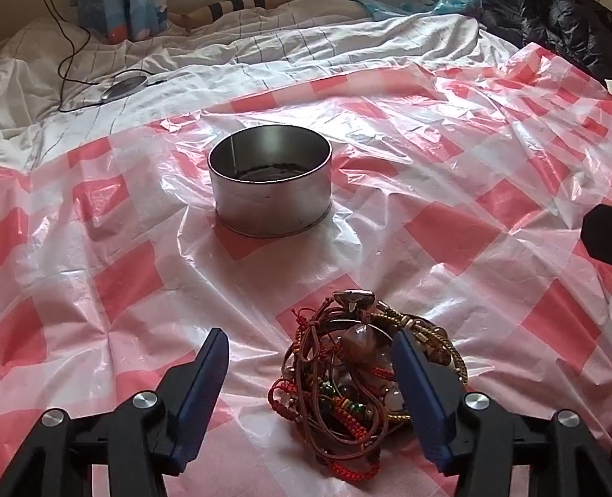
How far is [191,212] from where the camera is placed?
0.845 feet

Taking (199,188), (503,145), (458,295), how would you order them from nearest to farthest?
(458,295), (199,188), (503,145)

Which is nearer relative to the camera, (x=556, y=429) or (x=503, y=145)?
(x=556, y=429)

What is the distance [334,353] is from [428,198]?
165mm

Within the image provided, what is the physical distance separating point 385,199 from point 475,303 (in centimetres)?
10.6

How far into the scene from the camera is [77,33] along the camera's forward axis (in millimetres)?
576

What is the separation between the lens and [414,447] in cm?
13.5

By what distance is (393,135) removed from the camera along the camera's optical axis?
347mm

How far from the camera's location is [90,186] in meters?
0.275

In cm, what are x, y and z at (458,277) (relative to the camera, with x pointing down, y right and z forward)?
(2.0, 10.4, 21.2)

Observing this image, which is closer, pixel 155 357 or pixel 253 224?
pixel 155 357

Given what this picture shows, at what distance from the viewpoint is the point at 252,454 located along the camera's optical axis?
129 millimetres

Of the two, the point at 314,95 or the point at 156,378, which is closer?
the point at 156,378

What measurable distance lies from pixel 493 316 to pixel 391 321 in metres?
0.074

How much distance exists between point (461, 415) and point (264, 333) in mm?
139

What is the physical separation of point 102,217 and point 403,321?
252mm

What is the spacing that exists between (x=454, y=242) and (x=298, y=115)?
26.5 cm

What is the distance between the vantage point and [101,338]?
7.51 inches

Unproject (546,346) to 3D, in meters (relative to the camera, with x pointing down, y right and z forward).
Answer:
(0.060, 0.147, 0.159)

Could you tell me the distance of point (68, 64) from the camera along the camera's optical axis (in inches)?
22.08

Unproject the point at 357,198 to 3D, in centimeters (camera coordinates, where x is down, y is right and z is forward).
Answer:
(-4.1, 4.2, 27.1)

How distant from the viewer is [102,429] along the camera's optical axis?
6.4 cm

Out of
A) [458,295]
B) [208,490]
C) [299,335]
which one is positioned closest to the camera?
[208,490]
